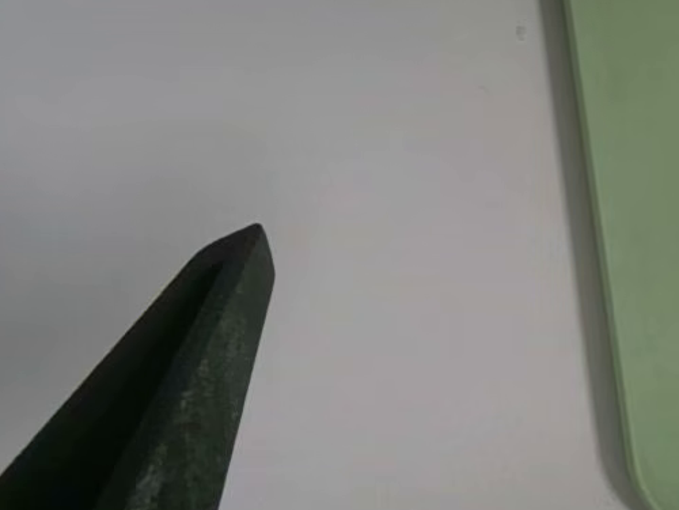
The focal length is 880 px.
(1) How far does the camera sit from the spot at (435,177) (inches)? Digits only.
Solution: 12.8
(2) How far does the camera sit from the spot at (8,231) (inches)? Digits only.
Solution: 12.5
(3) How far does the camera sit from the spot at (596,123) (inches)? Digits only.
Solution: 12.9
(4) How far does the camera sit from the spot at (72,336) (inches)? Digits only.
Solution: 12.3
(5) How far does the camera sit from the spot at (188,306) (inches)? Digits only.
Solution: 4.3
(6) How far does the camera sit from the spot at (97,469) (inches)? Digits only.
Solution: 3.4
